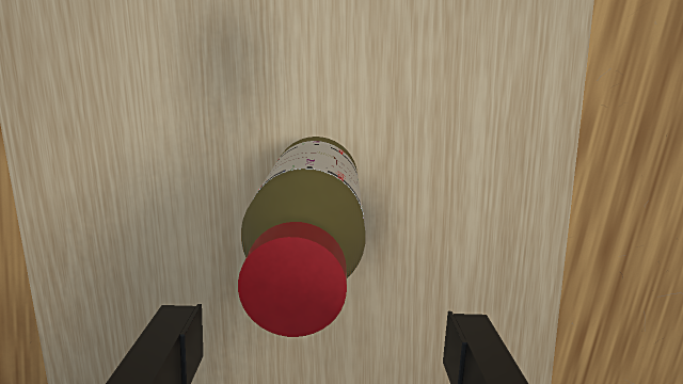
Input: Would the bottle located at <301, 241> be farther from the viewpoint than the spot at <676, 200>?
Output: no
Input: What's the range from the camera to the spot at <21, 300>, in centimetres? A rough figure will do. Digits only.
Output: 29
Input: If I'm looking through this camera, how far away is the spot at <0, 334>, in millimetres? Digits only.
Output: 293
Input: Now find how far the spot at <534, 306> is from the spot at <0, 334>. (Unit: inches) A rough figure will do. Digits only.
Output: 12
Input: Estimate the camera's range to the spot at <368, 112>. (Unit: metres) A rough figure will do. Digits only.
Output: 0.26
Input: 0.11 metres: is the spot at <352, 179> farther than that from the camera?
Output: yes
